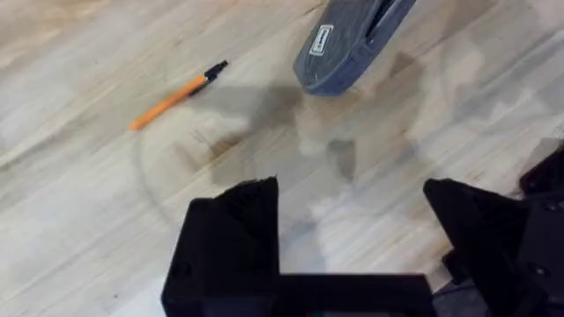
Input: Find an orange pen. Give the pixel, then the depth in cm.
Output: [172, 99], 41 cm
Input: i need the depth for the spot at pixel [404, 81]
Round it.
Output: 45 cm
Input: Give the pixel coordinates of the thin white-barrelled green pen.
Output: no thin white-barrelled green pen in this image
